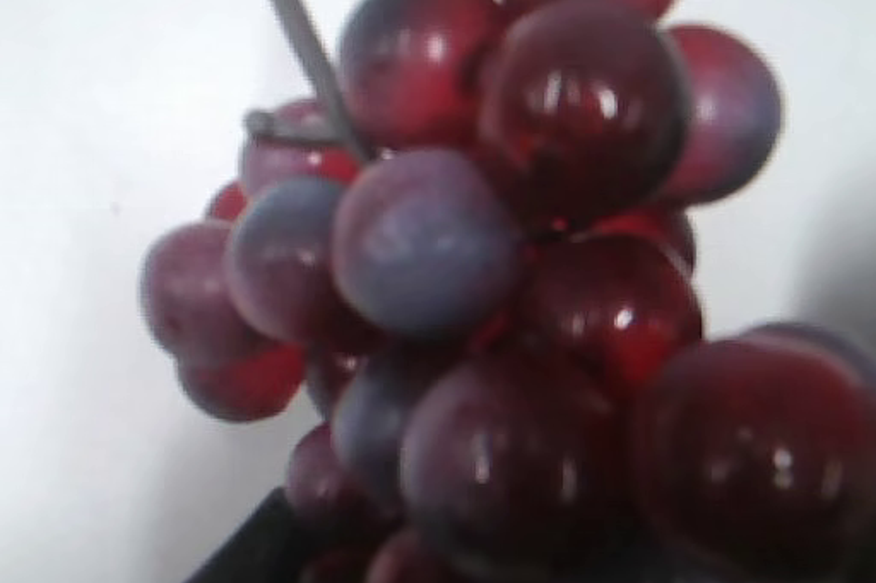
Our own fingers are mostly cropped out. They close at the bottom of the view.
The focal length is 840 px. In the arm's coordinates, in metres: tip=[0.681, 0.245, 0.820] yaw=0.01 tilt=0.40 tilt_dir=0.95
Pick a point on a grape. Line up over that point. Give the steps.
Grape: at (416, 43)
Going straight down, the gripper lands at: (458, 554)
Offset right in the picture ≈ -0.013 m
Offset up in the picture ≈ 0.062 m
Picture right, in the arm's axes = (cos(yaw), sin(yaw)) = (cos(0.01), sin(0.01)) = (1.000, 0.010)
Picture up, in the arm's axes = (-sin(yaw), cos(yaw)) = (-0.010, 1.000)
Move = offset right × picture right + offset up × picture up = -0.013 × (1.000, 0.010) + 0.062 × (-0.010, 1.000) = (-0.014, 0.062) m
Target = tip + move = (0.681, 0.245) + (-0.014, 0.062) = (0.667, 0.307) m
Length of the move = √((-0.014)² + 0.062²) = 0.064 m
Lined up before moving (within 0.02 m)? 0.064 ≥ 0.02, so no
